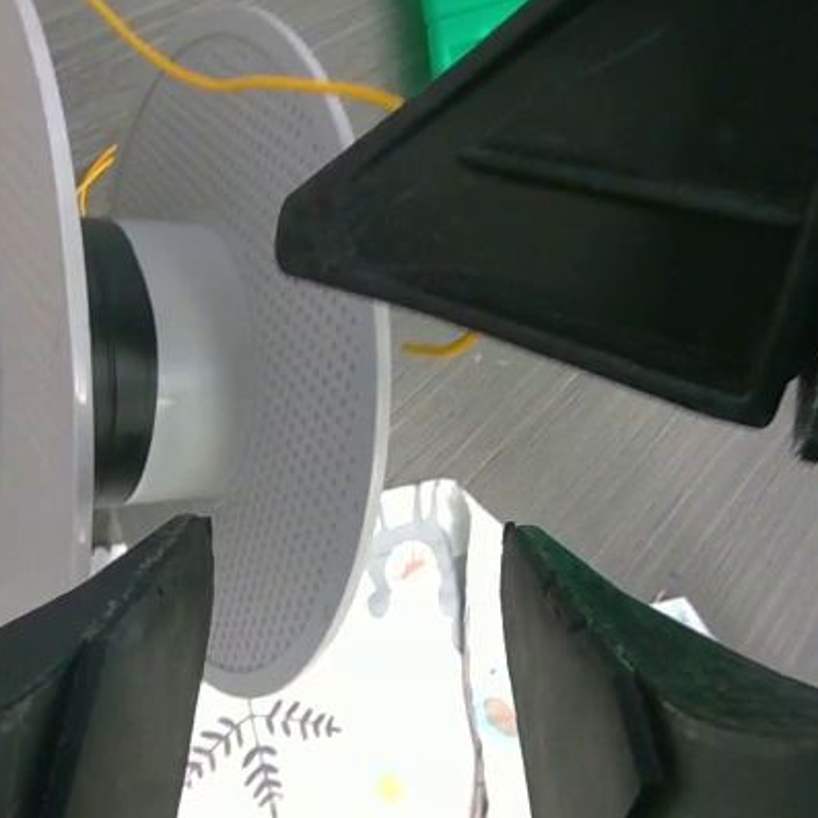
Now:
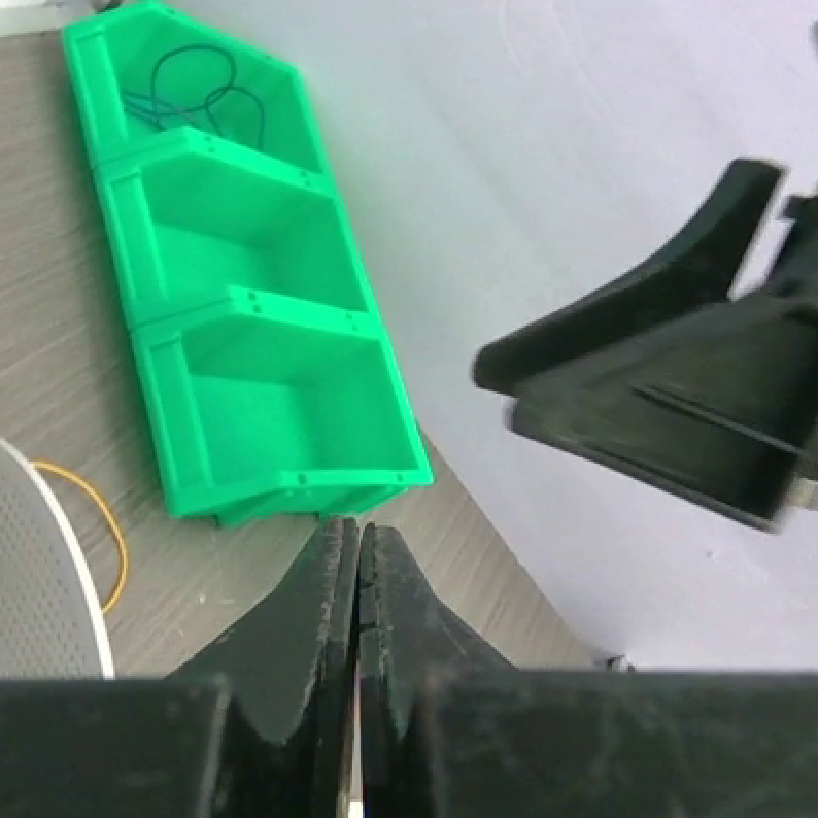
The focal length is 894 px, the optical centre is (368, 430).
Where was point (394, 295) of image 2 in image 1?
out of view
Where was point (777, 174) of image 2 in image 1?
out of view
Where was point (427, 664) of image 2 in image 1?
on the gripper
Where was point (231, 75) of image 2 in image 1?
out of view
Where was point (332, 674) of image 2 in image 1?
on the gripper
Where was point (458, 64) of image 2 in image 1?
out of view
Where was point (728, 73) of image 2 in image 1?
out of view
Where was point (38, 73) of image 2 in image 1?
out of view
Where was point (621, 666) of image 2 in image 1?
out of view
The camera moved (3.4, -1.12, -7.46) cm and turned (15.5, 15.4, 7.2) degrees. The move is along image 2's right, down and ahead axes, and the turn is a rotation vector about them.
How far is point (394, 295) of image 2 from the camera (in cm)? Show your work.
In image 1: out of view, so can't triangulate
Estimated depth ~ 76.9 cm
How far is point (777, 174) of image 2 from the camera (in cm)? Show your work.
In image 1: out of view, so can't triangulate
Estimated depth ~ 29.3 cm
